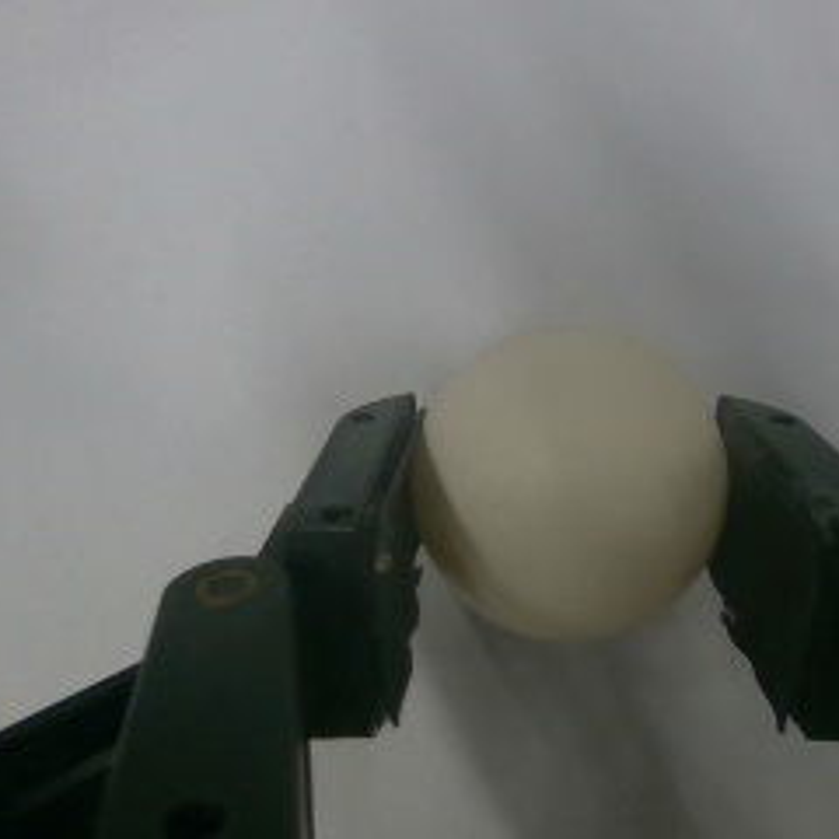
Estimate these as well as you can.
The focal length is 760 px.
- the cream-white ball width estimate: 0.030 m
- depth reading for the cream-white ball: 0.072 m
